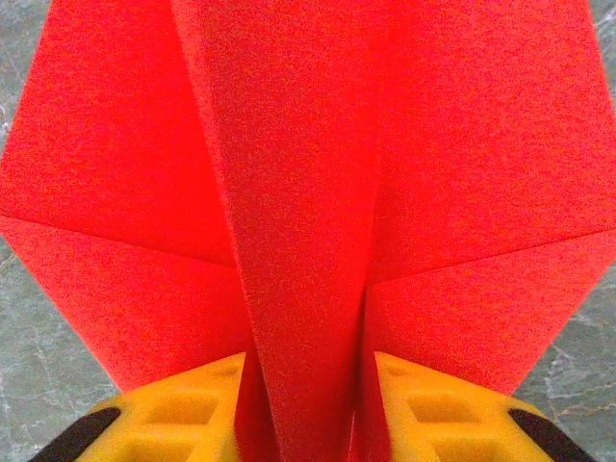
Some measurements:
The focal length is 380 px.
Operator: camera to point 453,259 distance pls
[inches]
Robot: 3.3 in.
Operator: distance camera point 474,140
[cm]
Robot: 8.0 cm.
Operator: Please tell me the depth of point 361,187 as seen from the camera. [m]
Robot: 0.077 m.
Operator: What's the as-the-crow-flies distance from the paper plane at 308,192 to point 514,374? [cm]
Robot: 6.1 cm.
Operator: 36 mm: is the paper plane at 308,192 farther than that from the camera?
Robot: Yes.
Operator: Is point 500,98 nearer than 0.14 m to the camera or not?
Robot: Yes.
